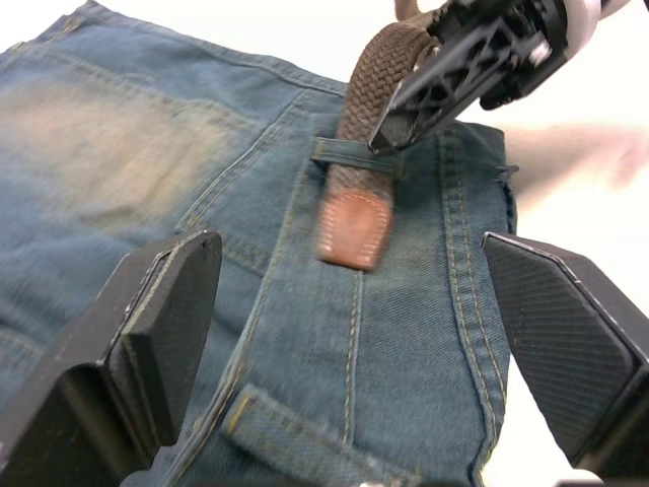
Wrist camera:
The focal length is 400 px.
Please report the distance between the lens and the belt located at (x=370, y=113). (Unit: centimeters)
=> 21.2
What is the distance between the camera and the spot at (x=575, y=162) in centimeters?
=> 27.0
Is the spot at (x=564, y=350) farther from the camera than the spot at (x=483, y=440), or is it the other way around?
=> spot at (x=483, y=440)
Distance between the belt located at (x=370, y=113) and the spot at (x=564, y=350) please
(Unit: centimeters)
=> 16.6
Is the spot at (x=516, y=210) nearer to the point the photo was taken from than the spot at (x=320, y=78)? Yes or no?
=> Yes
